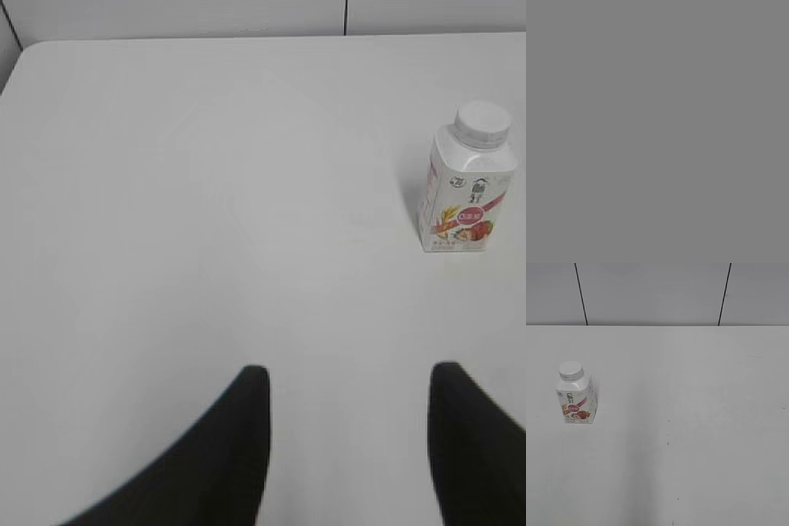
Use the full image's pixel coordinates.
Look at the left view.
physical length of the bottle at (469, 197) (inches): 5.0
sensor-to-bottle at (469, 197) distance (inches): 16.1
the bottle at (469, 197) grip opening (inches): 2.5
